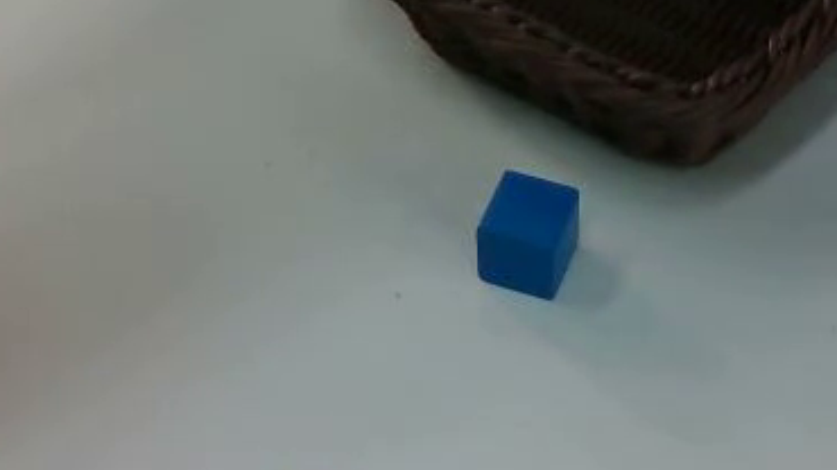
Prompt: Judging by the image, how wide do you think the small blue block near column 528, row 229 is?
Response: 0.035 metres.

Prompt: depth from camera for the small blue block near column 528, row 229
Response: 0.462 metres.

